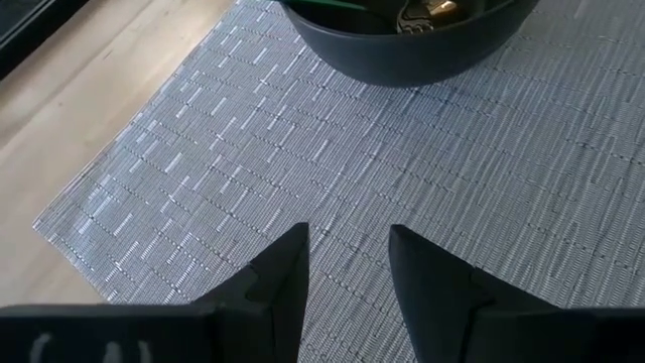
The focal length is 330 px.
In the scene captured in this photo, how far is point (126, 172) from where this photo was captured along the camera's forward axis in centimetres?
25.0

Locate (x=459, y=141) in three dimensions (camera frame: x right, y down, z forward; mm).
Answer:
(81, -26, 196)

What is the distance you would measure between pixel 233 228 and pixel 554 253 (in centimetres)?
17.9

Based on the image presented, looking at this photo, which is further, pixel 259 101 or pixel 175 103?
pixel 175 103

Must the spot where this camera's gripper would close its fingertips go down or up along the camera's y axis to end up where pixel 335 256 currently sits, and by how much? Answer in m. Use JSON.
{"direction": "down", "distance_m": 0.022}

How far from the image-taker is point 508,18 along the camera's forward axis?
0.141m

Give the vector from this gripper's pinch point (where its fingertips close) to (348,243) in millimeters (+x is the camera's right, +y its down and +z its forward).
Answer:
(3, 15, 77)

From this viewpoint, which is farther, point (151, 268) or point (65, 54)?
point (65, 54)

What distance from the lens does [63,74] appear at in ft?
1.079

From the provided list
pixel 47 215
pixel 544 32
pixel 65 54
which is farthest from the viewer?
pixel 65 54

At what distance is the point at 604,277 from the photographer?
5.94 inches

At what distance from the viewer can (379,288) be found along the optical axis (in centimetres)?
17.2

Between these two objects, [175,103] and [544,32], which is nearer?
[544,32]

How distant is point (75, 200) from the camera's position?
251 millimetres

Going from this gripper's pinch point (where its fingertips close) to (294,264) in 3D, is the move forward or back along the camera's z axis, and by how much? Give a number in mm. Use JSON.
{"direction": "back", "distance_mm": 33}

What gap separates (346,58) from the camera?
0.537ft

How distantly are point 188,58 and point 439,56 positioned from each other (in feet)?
0.752

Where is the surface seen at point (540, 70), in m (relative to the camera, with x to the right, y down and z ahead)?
(0.136, -0.072, 0.203)

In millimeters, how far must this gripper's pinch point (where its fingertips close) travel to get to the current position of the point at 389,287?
75

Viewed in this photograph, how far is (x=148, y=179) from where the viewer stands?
0.792 ft

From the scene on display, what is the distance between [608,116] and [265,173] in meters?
0.205

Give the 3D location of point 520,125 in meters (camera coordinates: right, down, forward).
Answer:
(0.115, -0.035, 0.191)

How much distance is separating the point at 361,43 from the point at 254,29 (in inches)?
6.84

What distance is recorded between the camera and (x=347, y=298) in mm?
174

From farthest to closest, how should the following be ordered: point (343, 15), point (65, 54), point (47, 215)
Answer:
point (65, 54) > point (47, 215) > point (343, 15)

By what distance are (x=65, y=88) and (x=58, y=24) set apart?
113mm
